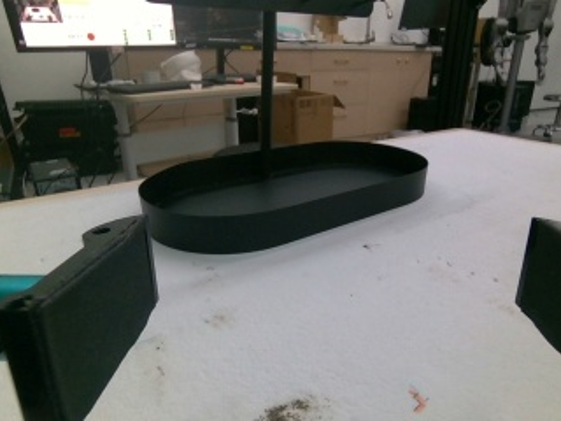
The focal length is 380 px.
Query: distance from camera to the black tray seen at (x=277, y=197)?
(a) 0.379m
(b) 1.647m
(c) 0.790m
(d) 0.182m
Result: (a) 0.379m
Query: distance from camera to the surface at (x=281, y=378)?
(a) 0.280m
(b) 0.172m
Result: (b) 0.172m
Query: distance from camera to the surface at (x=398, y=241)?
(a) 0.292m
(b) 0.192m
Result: (a) 0.292m
